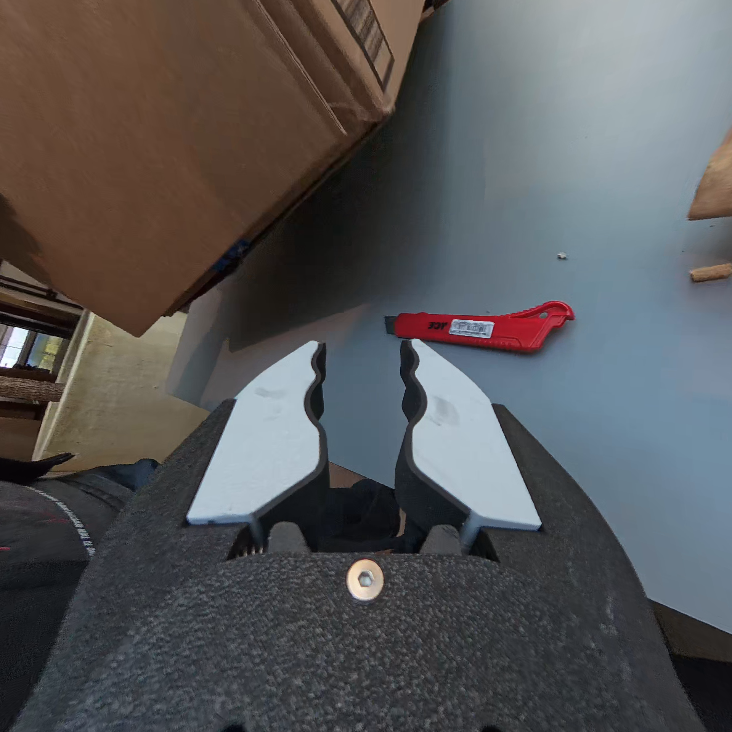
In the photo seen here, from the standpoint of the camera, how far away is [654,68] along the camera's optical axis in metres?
0.219

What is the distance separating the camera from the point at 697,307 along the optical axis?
0.570 ft

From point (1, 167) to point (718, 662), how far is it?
2.559 feet

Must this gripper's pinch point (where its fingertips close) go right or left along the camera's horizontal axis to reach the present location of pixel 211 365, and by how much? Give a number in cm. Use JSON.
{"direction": "left", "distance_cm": 28.0}

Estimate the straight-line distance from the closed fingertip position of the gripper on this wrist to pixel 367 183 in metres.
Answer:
0.341

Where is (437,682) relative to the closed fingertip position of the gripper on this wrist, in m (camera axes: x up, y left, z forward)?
(-0.050, -0.010, -0.104)

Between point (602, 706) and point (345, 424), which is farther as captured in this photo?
point (345, 424)

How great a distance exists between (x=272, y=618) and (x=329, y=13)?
0.761 ft

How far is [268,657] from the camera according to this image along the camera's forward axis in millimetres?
42

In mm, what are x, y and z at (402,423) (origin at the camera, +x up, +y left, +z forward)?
(-51, -33, 275)

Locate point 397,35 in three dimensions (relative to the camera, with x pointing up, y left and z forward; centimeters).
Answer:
(22.5, -2.1, 20.9)

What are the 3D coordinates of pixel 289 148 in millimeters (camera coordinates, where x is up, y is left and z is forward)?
(133, 47, 187)

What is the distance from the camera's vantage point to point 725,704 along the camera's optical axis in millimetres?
289

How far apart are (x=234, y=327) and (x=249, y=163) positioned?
375 millimetres

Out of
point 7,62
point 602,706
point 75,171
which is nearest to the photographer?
point 602,706

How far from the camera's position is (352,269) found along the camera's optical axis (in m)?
0.375

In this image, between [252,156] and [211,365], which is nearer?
[252,156]

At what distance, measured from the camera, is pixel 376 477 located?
0.909 ft

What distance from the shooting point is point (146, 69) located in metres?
0.164

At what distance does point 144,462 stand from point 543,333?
441 millimetres

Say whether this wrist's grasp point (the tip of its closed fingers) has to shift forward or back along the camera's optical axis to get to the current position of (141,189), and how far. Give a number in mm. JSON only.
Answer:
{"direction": "forward", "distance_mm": 79}

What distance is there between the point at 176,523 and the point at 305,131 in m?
0.203

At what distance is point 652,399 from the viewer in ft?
0.576

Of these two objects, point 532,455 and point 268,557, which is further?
point 532,455

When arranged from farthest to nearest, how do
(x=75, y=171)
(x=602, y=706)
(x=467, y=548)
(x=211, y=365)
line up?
(x=211, y=365), (x=75, y=171), (x=467, y=548), (x=602, y=706)

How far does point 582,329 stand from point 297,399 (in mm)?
205

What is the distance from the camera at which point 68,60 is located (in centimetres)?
16.8
